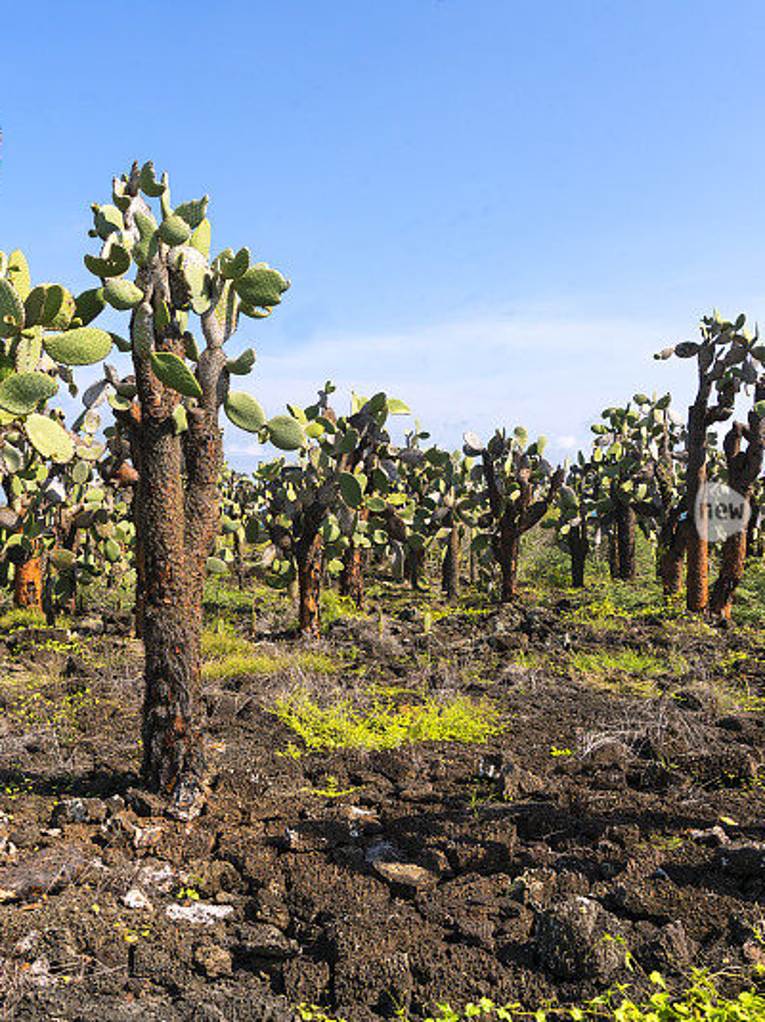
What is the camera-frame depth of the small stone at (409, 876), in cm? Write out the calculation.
Opposite edges: (372, 864), (437, 881)
Actual span across the view ≈ 29.8 cm
Span in pixels = sqrt((437 - 372)^2 + (881 - 864)^2) = 67 px
Focal length ≈ 890 px
Distance = focal length * actual span / span in pixels = 890 * 29.8 / 67 = 395.9 cm
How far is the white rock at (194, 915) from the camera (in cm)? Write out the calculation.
Opposite edges: (164, 911), (230, 915)
Actual span across the view ≈ 28.3 cm
Span in pixels = sqrt((230 - 164)^2 + (915 - 911)^2) = 66 px
Distance = focal length * actual span / span in pixels = 890 * 28.3 / 66 = 381.6 cm
